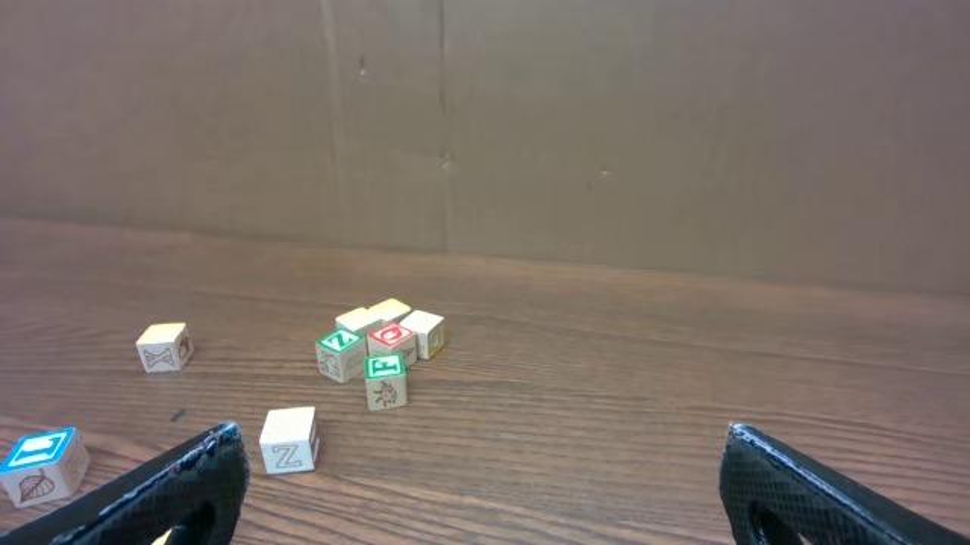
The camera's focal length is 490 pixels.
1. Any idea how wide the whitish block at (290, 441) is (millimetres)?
34 millimetres
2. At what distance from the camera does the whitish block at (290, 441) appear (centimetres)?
31.2 centimetres
